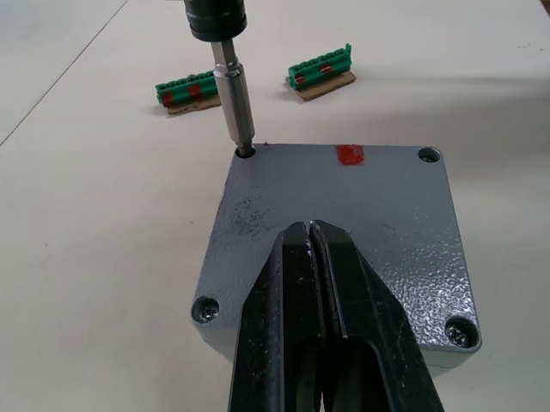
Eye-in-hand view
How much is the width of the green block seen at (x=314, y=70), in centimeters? Roughly 1.5 cm.
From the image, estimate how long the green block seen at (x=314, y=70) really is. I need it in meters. About 0.046 m, I think.
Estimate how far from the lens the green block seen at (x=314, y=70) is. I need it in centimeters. Depth: 23.2 cm.
